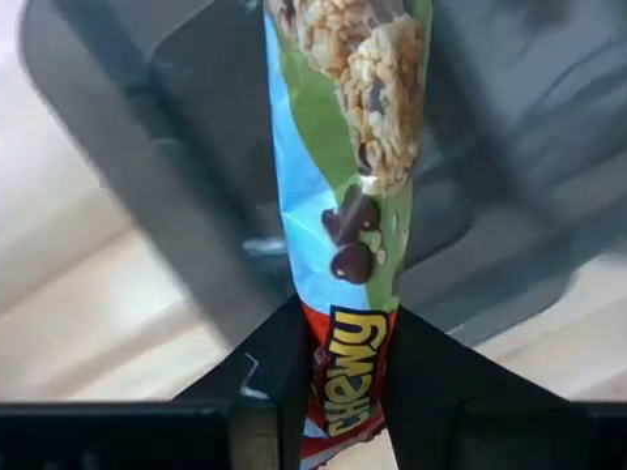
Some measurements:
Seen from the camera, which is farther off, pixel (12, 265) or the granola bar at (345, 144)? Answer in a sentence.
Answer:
In this photo, of pixel (12, 265) and the granola bar at (345, 144), the more distant one is pixel (12, 265).
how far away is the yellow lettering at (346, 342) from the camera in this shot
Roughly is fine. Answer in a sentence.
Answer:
The yellow lettering at (346, 342) sits 80 millimeters from the camera.
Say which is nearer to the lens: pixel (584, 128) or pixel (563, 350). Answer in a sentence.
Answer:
Of pixel (584, 128) and pixel (563, 350), nearest the camera position is pixel (584, 128).
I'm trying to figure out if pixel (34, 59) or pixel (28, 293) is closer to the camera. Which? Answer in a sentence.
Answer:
In the depth comparison of pixel (34, 59) and pixel (28, 293), the closer one is pixel (34, 59).
